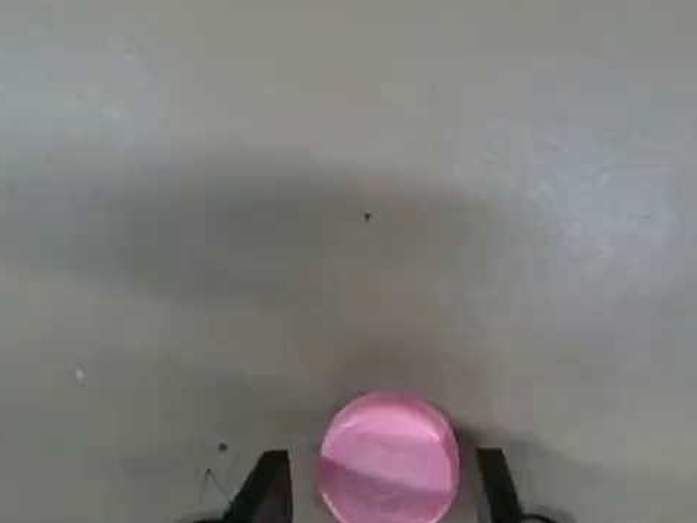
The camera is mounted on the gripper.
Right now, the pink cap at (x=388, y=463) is 1 centimetre from the gripper tips.
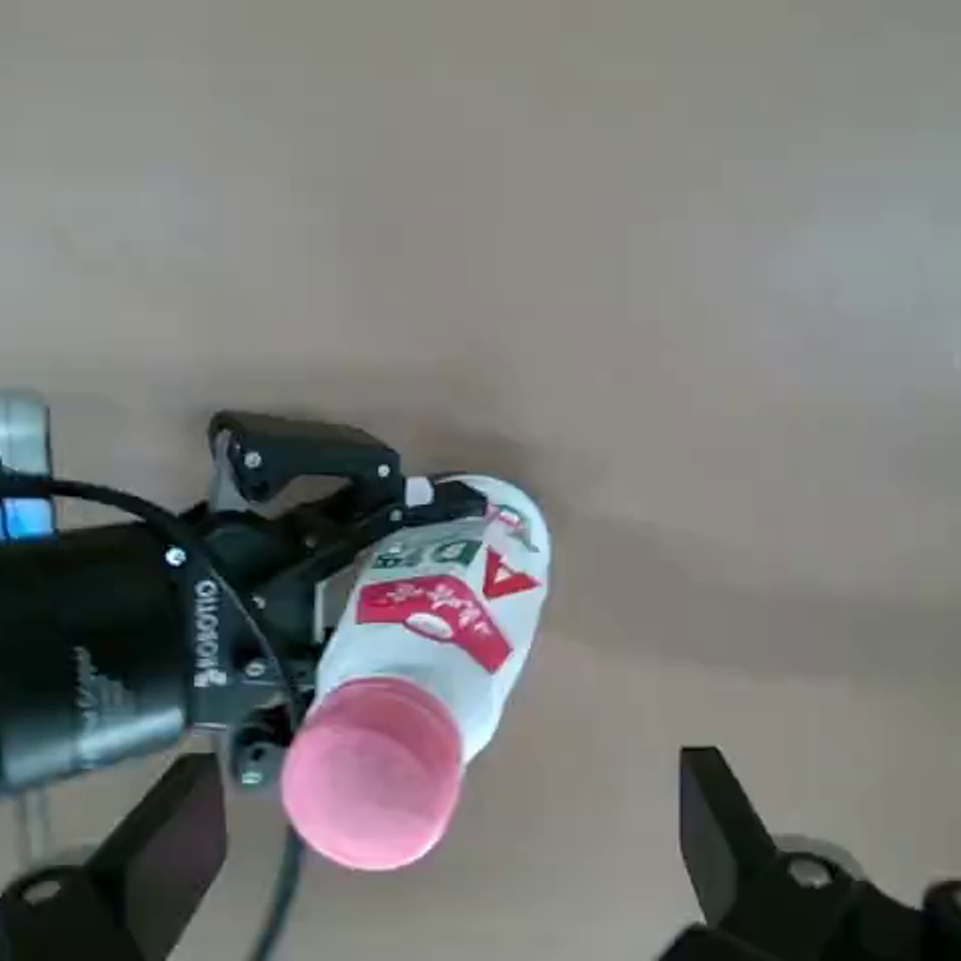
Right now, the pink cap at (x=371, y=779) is 3 centimetres from the gripper tips.
